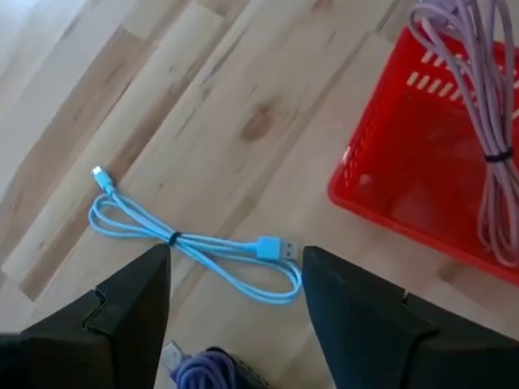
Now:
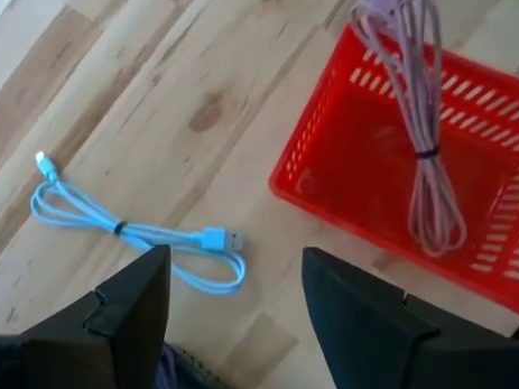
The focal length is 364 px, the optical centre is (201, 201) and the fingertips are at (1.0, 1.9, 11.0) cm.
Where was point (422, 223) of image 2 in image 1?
[494, 230]
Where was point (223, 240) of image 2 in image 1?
[278, 249]
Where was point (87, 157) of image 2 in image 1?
[142, 170]
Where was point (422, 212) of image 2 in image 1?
[493, 218]
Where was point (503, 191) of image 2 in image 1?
out of view
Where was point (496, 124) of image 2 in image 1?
out of view
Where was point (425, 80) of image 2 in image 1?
[495, 80]
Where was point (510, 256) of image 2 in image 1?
out of view
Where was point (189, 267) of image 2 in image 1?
[243, 277]
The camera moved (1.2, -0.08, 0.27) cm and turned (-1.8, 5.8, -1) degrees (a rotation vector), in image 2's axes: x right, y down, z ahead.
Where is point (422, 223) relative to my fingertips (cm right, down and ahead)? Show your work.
In image 1: (494, 230)
Lens distortion: small, but the shift is too small to rely on once the turn is undone
Estimated depth ≈ 22.5 cm
Right of the camera = (x − centre x) × depth / focal length = (422 − 201) × 22.5 / 364 = 13.7 cm
Down from the camera = (y − centre y) × depth / focal length = (223 − 201) × 22.5 / 364 = 1.4 cm
Offset = (right, down, depth) − fingertips = (13.7, 1.4, 22.5) − (1.0, 1.9, 11.0) = (12.7, -0.5, 11.5) cm
Would closing now pinch that exact spot? no
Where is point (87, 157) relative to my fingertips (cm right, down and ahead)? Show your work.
In image 1: (142, 170)
Lens distortion: small
Corrected for the turn = (142, 170) rotated by (1.8, -5.8, 1) degrees = (104, 156)
Disparity in x = 104 − 87 = 17 px
Pixels from centre = 104 − 201 = -97 px
Depth = (focal length × move right − pixels from centre × move ahead) / disparity = (364 × 1.2 − (-97) × 0.27) / 17 = (436.8 − (-26.19)) / 17 = 462.99 / 17 = 27.2 cm
Right of the camera = (x − centre x) × depth / focal length = (87 − 201) × 27.2 / 364 = -8.5 cm
Down from the camera = (y − centre y) × depth / focal length = (157 − 201) × 27.2 / 364 = -3.3 cm
Offset = (right, down, depth) − fingertips = (-8.5, -3.3, 27.2) − (1.0, 1.9, 11.0) = (-9.5, -5.2, 16.2) cm
Would closing now pinch that exact spot? no
